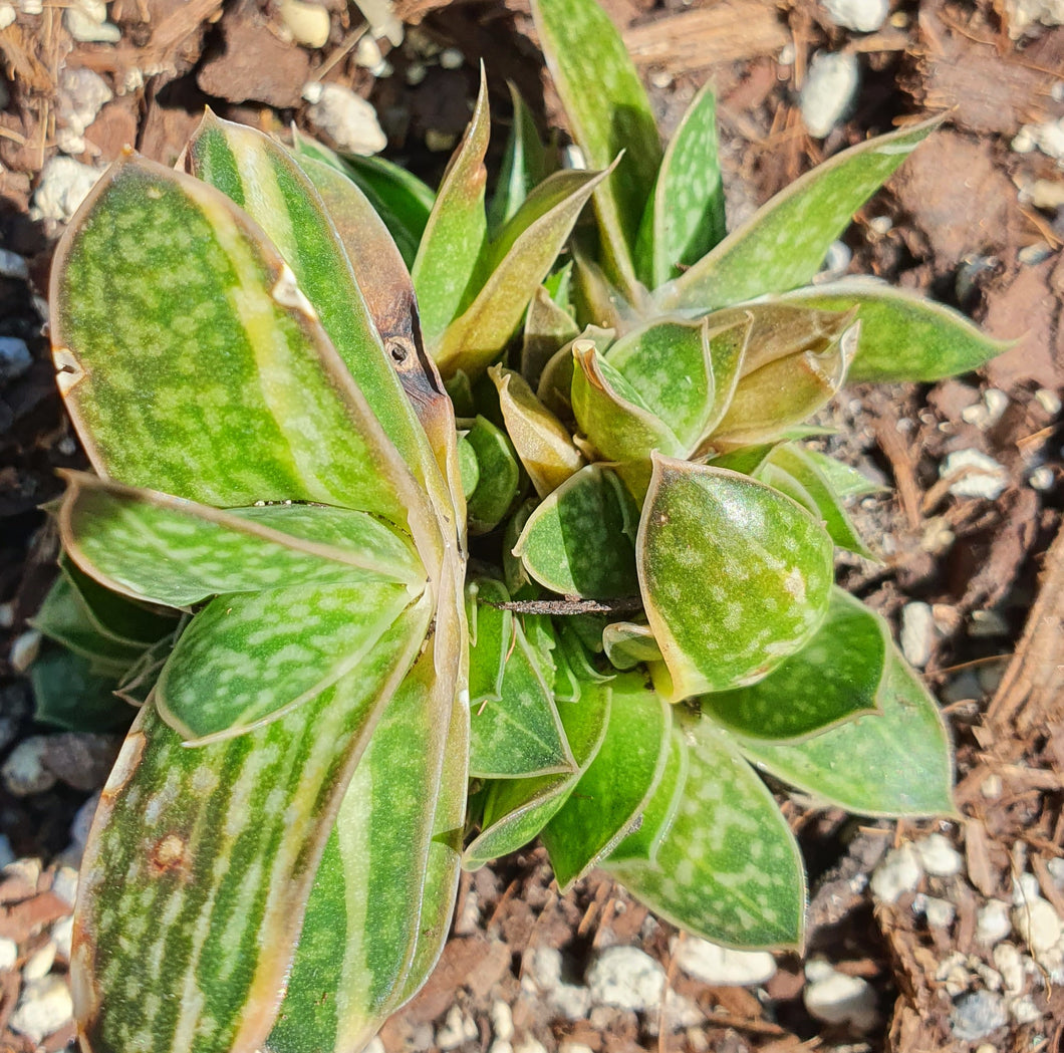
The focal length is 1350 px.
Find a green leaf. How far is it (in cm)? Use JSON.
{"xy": [208, 356], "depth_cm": 11.5}
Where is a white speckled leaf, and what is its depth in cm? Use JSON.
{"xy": [222, 543], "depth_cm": 10.9}
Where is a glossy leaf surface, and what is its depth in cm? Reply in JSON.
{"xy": [728, 575], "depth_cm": 12.5}
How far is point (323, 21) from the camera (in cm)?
18.2
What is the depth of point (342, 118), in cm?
18.7
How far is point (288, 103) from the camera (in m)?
0.183
